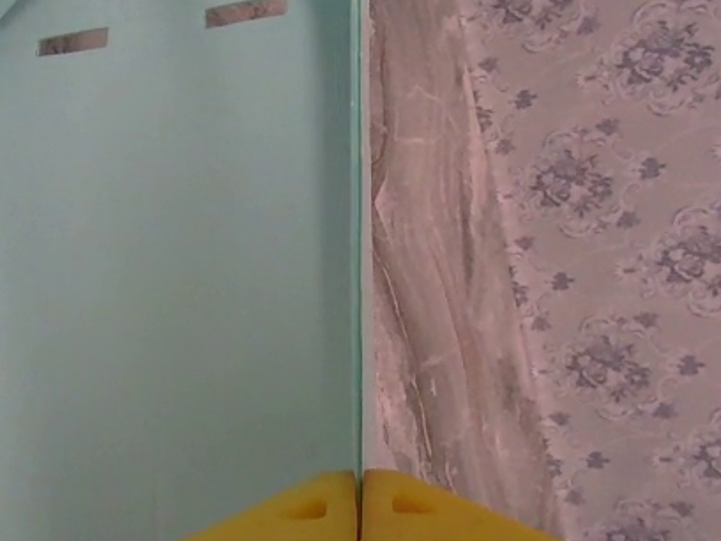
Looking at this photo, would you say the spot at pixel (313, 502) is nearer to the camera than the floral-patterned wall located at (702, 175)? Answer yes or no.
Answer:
yes
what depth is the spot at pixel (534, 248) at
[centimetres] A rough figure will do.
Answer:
44 cm
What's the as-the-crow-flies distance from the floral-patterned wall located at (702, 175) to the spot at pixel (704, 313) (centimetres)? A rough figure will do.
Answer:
8 cm
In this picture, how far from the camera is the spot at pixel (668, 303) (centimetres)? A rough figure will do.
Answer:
40 cm
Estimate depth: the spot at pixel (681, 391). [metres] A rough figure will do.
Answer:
0.40 m
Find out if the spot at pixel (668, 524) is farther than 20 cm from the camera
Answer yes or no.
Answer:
yes
